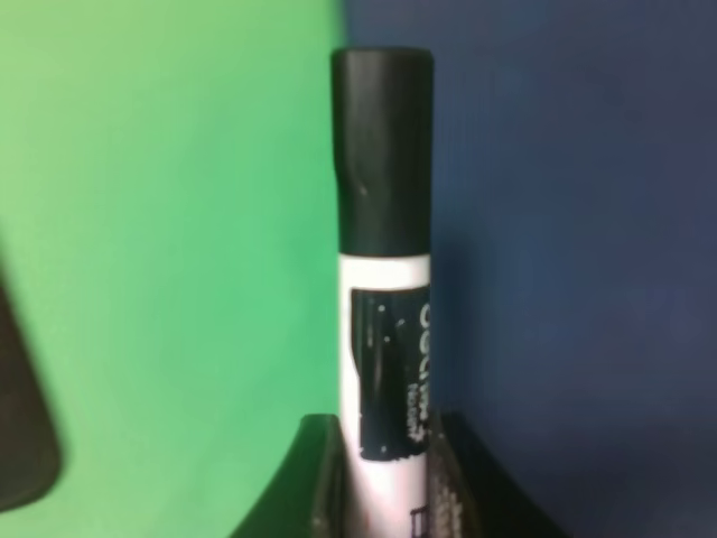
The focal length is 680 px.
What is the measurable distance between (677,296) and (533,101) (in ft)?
0.24

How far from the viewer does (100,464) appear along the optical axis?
0.22 metres

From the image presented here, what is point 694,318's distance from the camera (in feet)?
0.69

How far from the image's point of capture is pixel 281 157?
0.21 m

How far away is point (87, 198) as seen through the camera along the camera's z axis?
8.32 inches

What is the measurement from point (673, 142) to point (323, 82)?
0.11 m

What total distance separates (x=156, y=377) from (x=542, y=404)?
0.12 metres

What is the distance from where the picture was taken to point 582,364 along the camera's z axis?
21.2cm

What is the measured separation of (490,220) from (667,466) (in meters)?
0.10

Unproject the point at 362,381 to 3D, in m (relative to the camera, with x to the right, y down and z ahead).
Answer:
(0.000, 0.018, 0.110)

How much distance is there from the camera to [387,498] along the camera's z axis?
0.365 ft

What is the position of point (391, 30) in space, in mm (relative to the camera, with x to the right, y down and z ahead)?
(9, -68, 195)

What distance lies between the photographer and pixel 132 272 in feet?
0.71

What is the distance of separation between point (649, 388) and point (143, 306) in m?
0.16

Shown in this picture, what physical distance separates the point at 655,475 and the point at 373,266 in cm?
15.9

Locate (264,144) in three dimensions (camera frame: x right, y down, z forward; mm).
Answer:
(-30, -39, 212)

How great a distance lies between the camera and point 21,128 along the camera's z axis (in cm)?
20.7

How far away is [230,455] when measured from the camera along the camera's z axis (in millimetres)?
227
